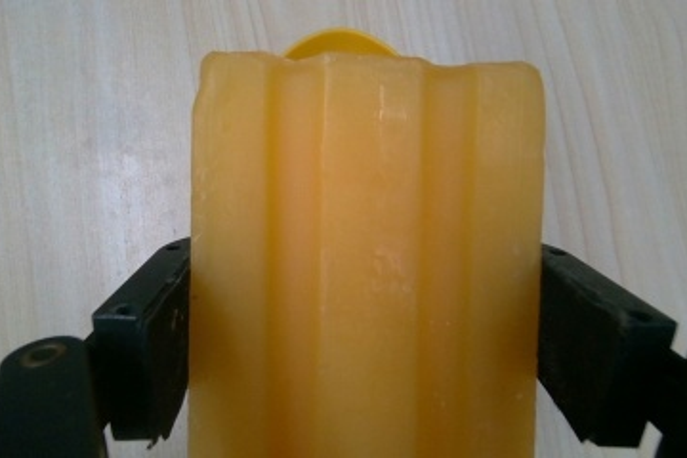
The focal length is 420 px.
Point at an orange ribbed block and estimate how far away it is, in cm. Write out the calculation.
Position in the image: (369, 161)
Opposite edges: (193, 254), (538, 260)
Span in pixels = √((538 − 193)² + (260 − 254)²) = 345 px
Real span ≈ 6.7 cm
Depth = focal length × real span ÷ span in pixels = 420 × 6.7 ÷ 345 = 8.2 cm
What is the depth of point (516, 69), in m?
0.08
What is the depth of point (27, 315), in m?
0.18
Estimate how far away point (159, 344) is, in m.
0.07
